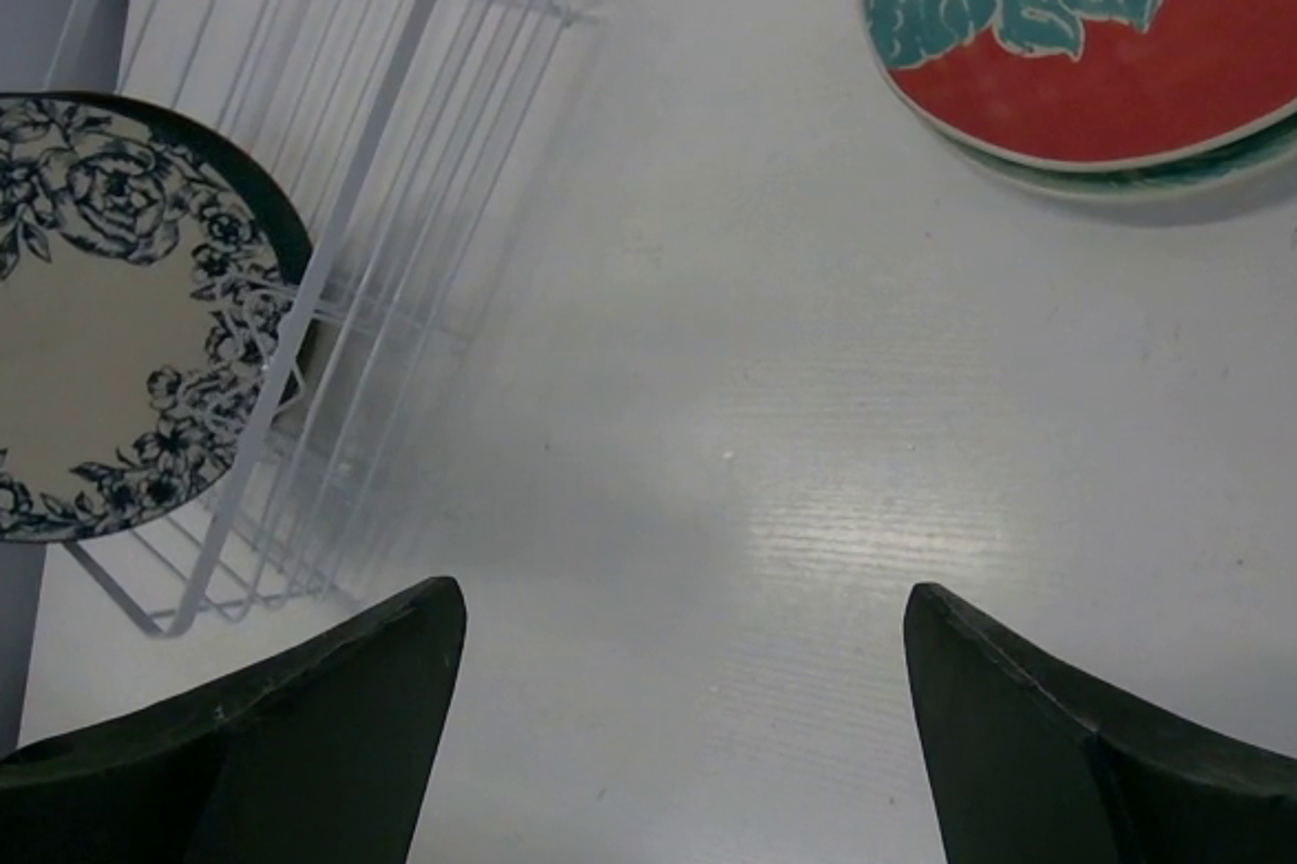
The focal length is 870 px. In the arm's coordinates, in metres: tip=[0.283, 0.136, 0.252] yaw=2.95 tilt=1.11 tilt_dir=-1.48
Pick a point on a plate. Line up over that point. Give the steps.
Plate: at (131, 255)
Spot straight below the gripper: (982, 621)
Gap right in the picture ≈ -0.380 m
Gap up in the picture ≈ 0.182 m
Picture right, in the arm's axes = (cos(yaw), sin(yaw)) = (cos(2.95), sin(2.95)) = (-0.982, 0.190)
Picture up, in the arm's axes = (-sin(yaw), cos(yaw)) = (-0.190, -0.982)
Move = gap right · picture right + gap up · picture up = -0.380 · (-0.982, 0.190) + 0.182 · (-0.190, -0.982) = (0.339, -0.251) m
Goal = tip + move = (0.283, 0.136) + (0.339, -0.251) = (0.622, -0.115) m
Distance to move = √(0.339² + (-0.251)²) = 0.422 m
Lined up already (within 0.02 m)? 0.422 ≥ 0.02, so no
